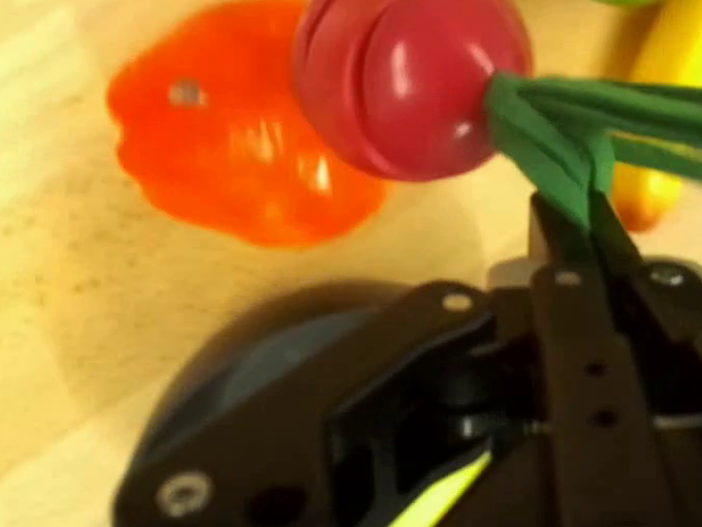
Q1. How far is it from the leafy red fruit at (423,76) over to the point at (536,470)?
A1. Around 105 millimeters

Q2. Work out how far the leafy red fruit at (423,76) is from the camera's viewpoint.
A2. Around 167 millimeters

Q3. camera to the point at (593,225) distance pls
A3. Around 144 millimeters

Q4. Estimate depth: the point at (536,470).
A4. Around 85 millimeters

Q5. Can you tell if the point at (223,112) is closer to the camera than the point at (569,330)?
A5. No

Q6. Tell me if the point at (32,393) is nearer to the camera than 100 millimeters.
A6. No

